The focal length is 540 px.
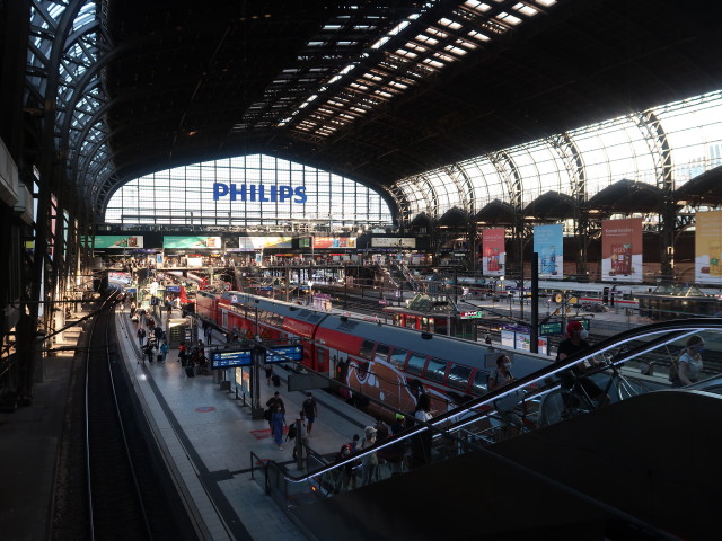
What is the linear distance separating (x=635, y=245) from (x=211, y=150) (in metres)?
51.4

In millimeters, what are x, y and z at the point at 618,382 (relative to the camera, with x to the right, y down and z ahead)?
(2017, 878, 4219)

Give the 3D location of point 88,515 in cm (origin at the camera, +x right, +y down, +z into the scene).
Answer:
(-535, 481, 1058)

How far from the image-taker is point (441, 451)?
19.0ft

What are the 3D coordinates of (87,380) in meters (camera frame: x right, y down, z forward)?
(-11.75, 4.72, 23.16)

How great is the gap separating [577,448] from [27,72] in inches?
792

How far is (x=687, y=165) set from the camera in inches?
1471

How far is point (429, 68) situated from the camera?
39281 millimetres

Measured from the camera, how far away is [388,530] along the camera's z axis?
21.4 feet

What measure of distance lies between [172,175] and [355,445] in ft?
204

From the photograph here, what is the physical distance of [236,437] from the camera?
14.5 m

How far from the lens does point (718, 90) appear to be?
110 feet

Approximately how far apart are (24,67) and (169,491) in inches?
406

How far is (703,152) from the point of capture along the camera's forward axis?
36.4 metres

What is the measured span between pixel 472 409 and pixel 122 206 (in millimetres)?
67527

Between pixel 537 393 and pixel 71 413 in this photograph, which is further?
pixel 71 413

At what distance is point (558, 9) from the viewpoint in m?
28.1

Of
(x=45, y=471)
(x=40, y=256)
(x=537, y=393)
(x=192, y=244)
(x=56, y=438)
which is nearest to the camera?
(x=537, y=393)

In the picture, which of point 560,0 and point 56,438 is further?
point 560,0

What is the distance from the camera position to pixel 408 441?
654cm

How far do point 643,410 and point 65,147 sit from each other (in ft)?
82.2

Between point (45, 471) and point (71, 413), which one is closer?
point (45, 471)

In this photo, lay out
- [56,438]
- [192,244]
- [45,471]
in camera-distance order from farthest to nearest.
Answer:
[192,244]
[56,438]
[45,471]
